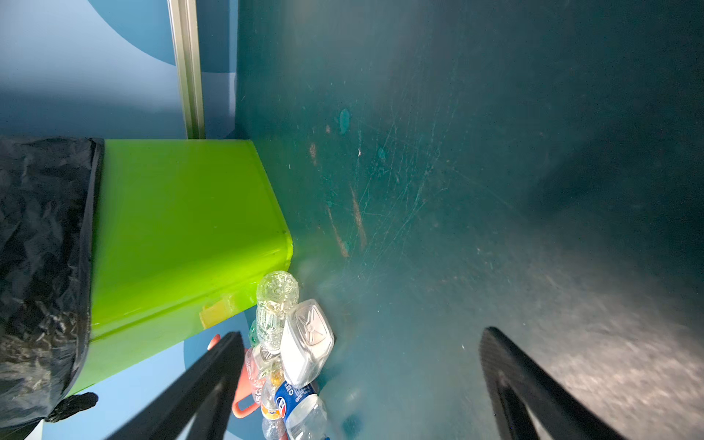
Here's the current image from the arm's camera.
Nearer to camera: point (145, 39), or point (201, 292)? Point (201, 292).
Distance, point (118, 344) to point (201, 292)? 100mm.
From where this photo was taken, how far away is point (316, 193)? 283mm.
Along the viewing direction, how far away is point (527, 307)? 124mm.
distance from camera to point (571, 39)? 93mm.
